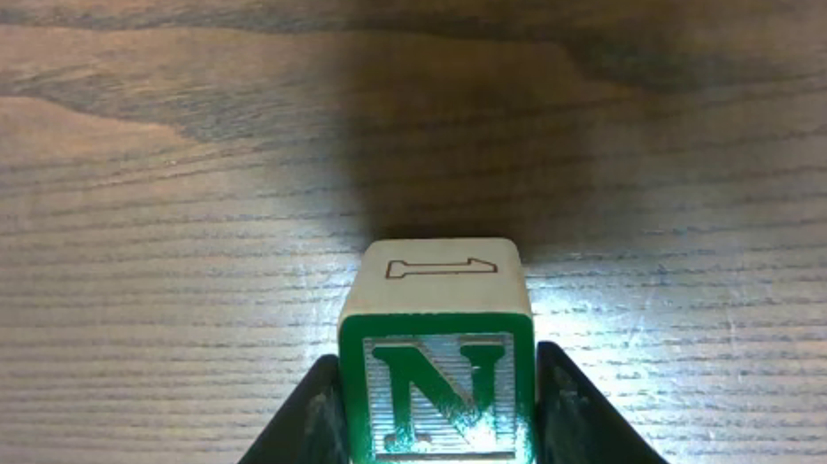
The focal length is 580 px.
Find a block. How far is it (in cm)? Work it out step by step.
Location: (434, 324)
Edge pixels: (341, 359), (534, 355)
Size in pixels = √((534 − 341)² + (359 − 355)²) = 193 px
Physical size ≈ 3.1 cm
Distance from the camera = focal length × physical size ÷ size in pixels = 580 × 3.1 ÷ 193 = 9.3 cm
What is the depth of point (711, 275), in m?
0.112
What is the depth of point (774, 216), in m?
0.108
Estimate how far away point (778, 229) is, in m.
0.108
